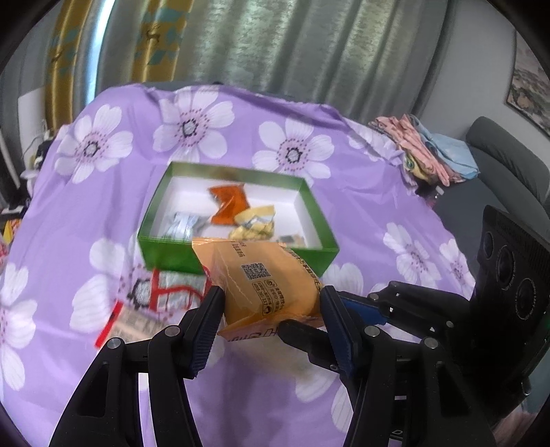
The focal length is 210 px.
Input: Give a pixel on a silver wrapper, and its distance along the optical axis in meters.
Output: <182, 225>, 0.281 metres
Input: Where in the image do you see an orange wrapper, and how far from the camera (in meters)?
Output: <229, 205>, 0.346 metres
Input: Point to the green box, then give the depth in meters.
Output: <165, 253>, 0.239 metres
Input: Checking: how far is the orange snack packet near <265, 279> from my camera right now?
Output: 0.116 metres
